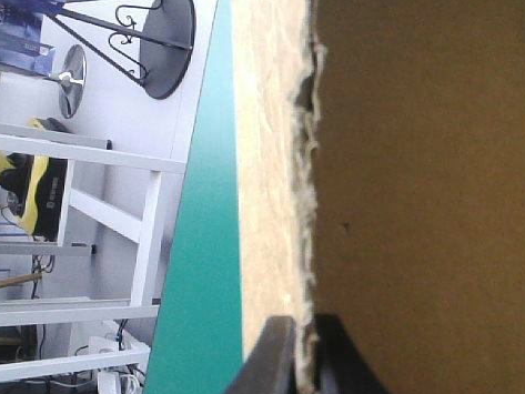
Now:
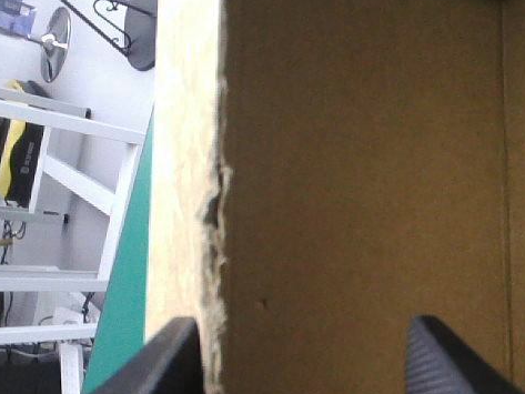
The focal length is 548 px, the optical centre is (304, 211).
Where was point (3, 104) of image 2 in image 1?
[26, 141]
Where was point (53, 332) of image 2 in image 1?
[90, 361]
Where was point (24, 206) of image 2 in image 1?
[52, 240]
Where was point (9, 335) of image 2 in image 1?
[47, 367]
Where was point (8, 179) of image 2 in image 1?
[34, 214]
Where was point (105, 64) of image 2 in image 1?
[123, 96]
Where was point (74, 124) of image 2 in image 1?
[97, 156]
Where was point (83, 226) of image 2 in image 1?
[112, 256]
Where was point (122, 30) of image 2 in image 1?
[137, 61]
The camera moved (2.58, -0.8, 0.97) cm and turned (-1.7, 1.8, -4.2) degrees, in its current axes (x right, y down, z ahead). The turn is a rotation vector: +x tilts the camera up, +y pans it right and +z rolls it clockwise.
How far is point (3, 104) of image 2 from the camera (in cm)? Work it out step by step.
Match in image 1: (26, 141)
Lens distortion: small
Without the rotation = (26, 141) rotated by (1.7, -1.8, 4.2) degrees = (9, 102)
Disparity in x = 9 - 3 = 6 px, too small to triangulate
Depth ≈ 156.3 cm
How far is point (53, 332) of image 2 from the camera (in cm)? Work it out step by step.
Match in image 1: (90, 361)
Lens distortion: small
Without the rotation = (90, 361) rotated by (1.7, -1.8, 4.2) degrees = (62, 329)
Disparity in x = 62 - 53 = 9 px, too small to triangulate
Depth ≈ 194.3 cm
